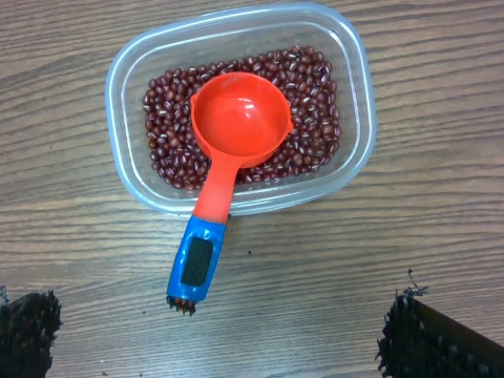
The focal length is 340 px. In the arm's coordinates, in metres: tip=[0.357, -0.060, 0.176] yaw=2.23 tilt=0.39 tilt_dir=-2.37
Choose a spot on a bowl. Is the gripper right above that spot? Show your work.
Bowl: pixel (229, 35)
Going straight down, the gripper lands at: (236, 222)
Gap right in the image ~ -0.004 m
Gap up in the image ~ 0.126 m
Image right, in the arm's axes = (cos(yaw), sin(yaw)) = (cos(2.23), sin(2.23)) = (-0.612, 0.790)
Image up, in the arm's axes = (-sin(yaw), cos(yaw)) = (-0.790, -0.612)
Move = gap right * image right + gap up * image up = -0.004 * (-0.612, 0.790) + 0.126 * (-0.790, -0.612) = (-0.097, -0.080) m
Target = tip + move = (0.357, -0.060) + (-0.097, -0.080) = (0.260, -0.140) m
Distance to move = sqrt((-0.097)**2 + (-0.080)**2) = 0.126 m
Lined up (within 0.02 m)? 0.126 >= 0.02, so no
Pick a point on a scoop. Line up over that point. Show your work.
Scoop: pixel (240, 113)
Going straight down, the gripper lands at: (236, 222)
Gap right in the image ~ 0.004 m
Gap up in the image ~ 0.082 m
Image right, in the arm's axes = (cos(yaw), sin(yaw)) = (cos(2.23), sin(2.23)) = (-0.612, 0.790)
Image up, in the arm's axes = (-sin(yaw), cos(yaw)) = (-0.790, -0.612)
Move = gap right * image right + gap up * image up = 0.004 * (-0.612, 0.790) + 0.082 * (-0.790, -0.612) = (-0.067, -0.047) m
Target = tip + move = (0.357, -0.060) + (-0.067, -0.047) = (0.290, -0.107) m
Distance to move = sqrt((-0.067)**2 + (-0.047)**2) = 0.082 m
Already lined up (within 0.02 m)? 0.082 >= 0.02, so no
